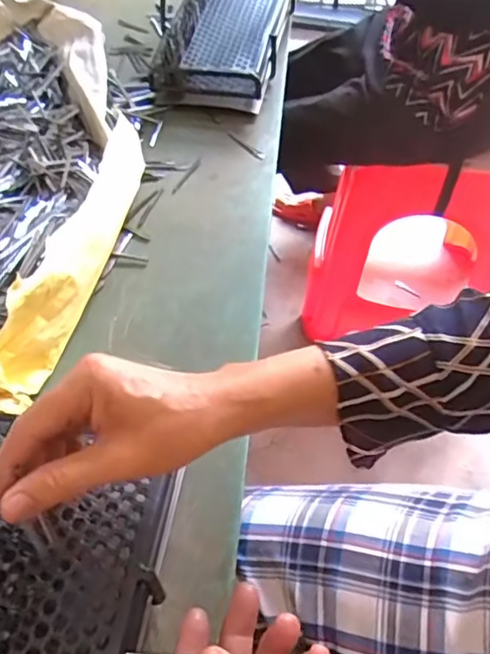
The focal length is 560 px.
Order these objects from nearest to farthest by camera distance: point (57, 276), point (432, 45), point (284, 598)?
point (284, 598) → point (57, 276) → point (432, 45)

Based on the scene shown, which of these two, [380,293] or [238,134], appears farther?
[380,293]

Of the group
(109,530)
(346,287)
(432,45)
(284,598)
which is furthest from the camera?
(346,287)

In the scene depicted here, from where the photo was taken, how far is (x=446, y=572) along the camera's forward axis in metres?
0.42

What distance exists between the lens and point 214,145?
715 millimetres

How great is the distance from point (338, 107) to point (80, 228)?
0.54m

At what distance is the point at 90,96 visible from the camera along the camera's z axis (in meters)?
0.71

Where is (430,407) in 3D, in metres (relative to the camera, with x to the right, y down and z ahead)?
(0.114, 0.049, 0.346)

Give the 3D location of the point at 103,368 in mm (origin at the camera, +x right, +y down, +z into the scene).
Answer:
(-73, 21, 290)

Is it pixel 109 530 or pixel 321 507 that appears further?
pixel 321 507

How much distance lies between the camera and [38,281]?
48.3 cm

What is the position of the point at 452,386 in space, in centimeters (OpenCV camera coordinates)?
(12.4, 3.5, 33.7)

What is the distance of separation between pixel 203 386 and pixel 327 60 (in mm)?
980

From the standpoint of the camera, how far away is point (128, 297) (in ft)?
1.84

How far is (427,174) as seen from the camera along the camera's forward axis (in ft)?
2.99

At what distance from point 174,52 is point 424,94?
0.37 m

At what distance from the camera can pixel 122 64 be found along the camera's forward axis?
86.3 centimetres

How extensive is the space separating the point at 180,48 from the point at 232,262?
13.54 inches

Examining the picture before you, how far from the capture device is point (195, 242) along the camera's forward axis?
2.006ft

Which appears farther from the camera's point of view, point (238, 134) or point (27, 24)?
point (27, 24)

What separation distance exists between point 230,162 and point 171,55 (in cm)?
17.8

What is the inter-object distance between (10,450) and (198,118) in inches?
23.44

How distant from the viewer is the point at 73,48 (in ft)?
2.55
